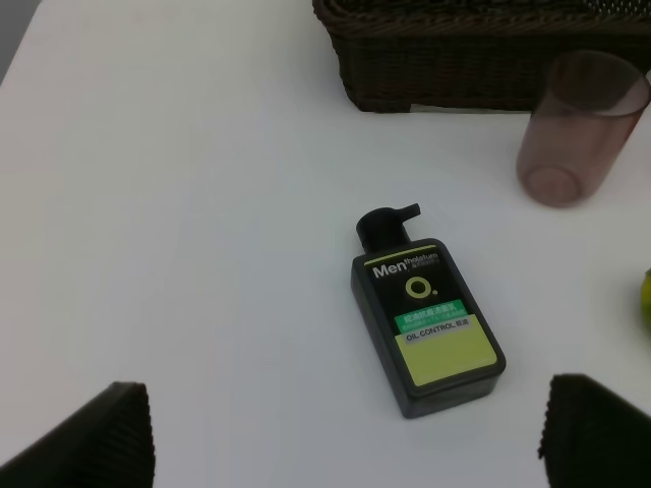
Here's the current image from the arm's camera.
Question: If I draw an arrow from the pink-purple cup to the gripper, does it point left or right?
(a) left
(b) right
Answer: a

Question: Which way should I push the pink-purple cup to get it farther from the dark green pump bottle seen at (427, 320): left or right, from the camera's view?
(a) right
(b) left
Answer: a

Question: Reading the image line by line, starting at the top like a page of text, which of the dark green pump bottle seen at (427, 320) or the pink-purple cup comes earlier?
(a) the dark green pump bottle
(b) the pink-purple cup
Answer: b

